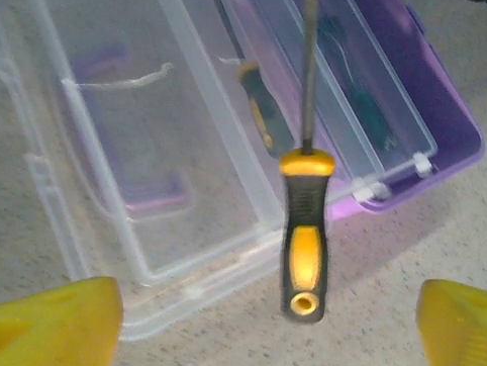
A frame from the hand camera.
Q: If the black-and-yellow screwdriver at (306,166) were perfectly sharp in this shot, would any blur on the thin dark blade at (220,7) come from it being in front of the focus or behind the focus?
A: behind the focus
Q: If you listed the objects in the order a Hebrew reader scans a line, which comes first, the thin dark blade at (220,7) or the black-and-yellow screwdriver at (306,166)?
A: the black-and-yellow screwdriver
Q: If the robot exchanged the positions of the black-and-yellow screwdriver at (306,166) and the thin dark blade at (220,7), would the thin dark blade at (220,7) appear on the left or right of the black-and-yellow screwdriver at (306,166)?
A: right
